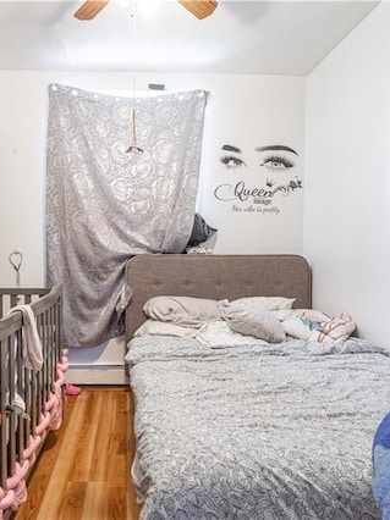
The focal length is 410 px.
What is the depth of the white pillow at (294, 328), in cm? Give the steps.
Endpoints: (283, 328), (309, 328)
Physical size ≈ 15.9 cm
Size in the image = 309 - 283 = 26 px
Depth = focal length * physical size / size in the image = 410 * 15.9 / 26 = 250.7 cm
